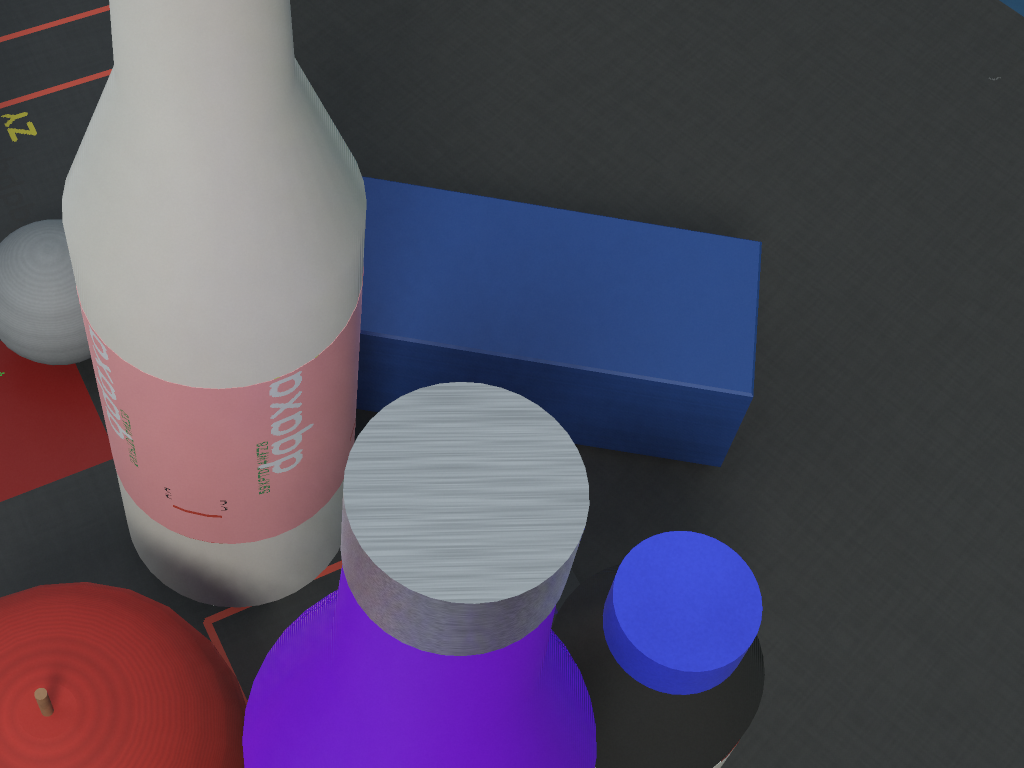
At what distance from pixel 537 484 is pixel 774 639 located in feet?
0.862

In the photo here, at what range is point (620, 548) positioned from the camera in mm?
459

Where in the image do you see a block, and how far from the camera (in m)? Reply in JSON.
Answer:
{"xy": [561, 316], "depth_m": 0.442}

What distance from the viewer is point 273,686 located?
269 millimetres

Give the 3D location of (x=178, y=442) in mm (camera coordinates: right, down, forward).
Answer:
(-72, 13, 359)

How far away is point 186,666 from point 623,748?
3.76 inches

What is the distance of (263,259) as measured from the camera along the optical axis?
31.0 centimetres

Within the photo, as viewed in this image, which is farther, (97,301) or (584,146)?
(584,146)

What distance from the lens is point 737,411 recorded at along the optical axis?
0.444m

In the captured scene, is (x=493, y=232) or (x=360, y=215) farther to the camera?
(x=493, y=232)

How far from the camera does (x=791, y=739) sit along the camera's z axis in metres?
0.437

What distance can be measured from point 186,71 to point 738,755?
0.244 metres

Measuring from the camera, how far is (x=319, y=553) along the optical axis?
43.1 cm

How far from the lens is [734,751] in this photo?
43.3 cm

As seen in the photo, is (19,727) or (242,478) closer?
(19,727)

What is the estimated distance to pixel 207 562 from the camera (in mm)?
412

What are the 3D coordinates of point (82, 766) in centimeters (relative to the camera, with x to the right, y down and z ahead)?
(-8.7, 7.7, 33.7)

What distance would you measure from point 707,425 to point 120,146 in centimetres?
20.5
